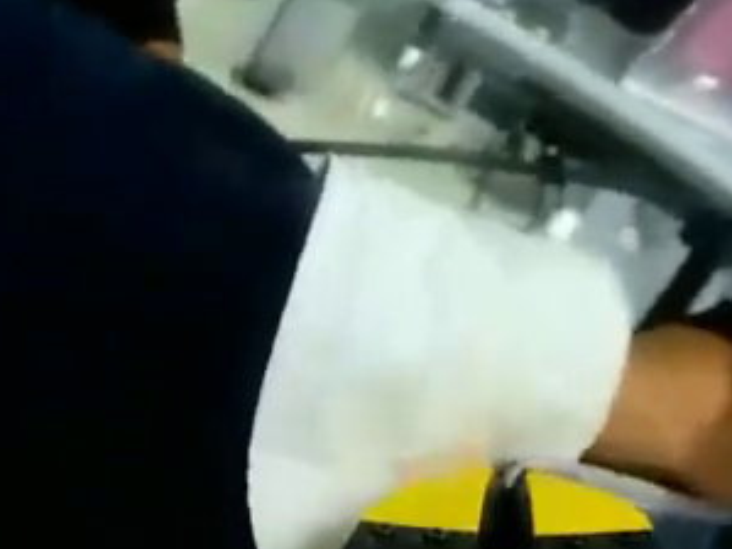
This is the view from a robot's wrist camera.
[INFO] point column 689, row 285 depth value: 0.397 m.
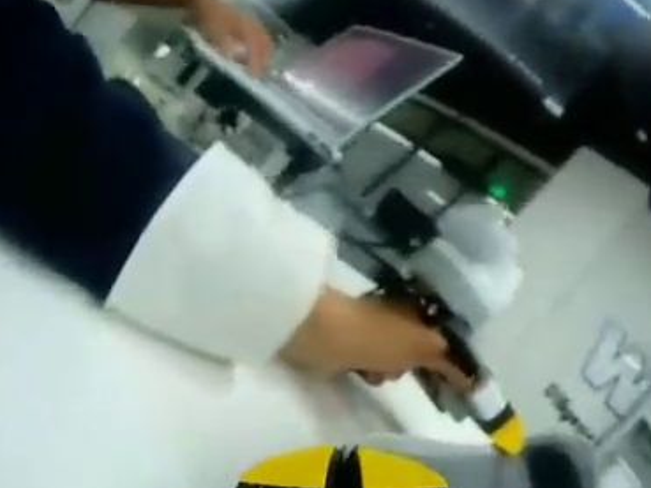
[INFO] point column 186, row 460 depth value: 0.119 m.
